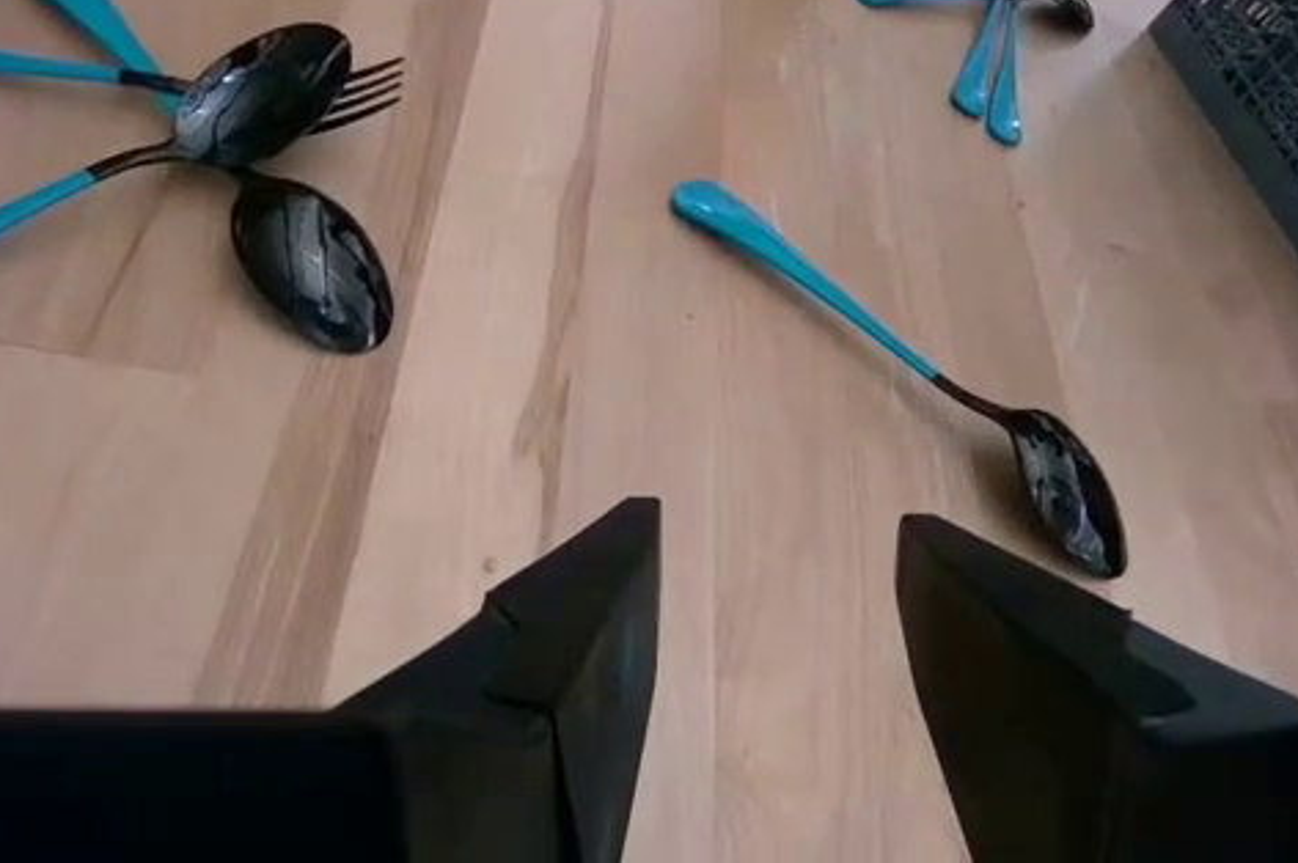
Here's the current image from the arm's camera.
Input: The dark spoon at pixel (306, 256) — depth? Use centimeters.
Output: That's 23.6 cm.
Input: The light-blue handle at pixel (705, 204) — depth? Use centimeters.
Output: That's 30.7 cm.
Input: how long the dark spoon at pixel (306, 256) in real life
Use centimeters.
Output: Roughly 5.5 cm at its longest.
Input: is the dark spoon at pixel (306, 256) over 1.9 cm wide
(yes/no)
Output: yes
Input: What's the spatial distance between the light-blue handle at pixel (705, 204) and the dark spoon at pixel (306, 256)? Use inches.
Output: It's about 5.1 in.
